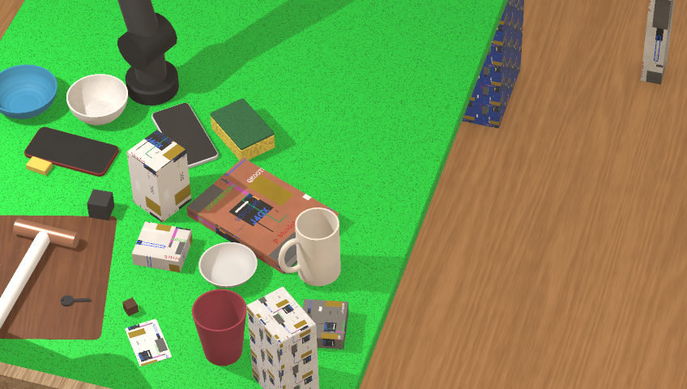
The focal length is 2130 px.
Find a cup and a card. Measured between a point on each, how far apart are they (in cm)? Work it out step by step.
Cup: at (220, 325), depth ≈ 344.1 cm
Card: at (147, 342), depth ≈ 345.5 cm
Difference across the image ≈ 12.2 cm
Depth difference = 345.5 − 344.1 = 1.4 cm
Distance = √(difference across the image² + depth difference²) = √(12.2² + 1.4²) = 12.3 cm
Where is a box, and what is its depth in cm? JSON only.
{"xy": [282, 343], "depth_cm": 322.5}
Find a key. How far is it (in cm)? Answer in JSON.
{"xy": [70, 300], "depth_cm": 351.6}
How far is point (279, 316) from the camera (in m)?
3.257
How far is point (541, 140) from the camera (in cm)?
506.8
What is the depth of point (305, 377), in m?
3.319
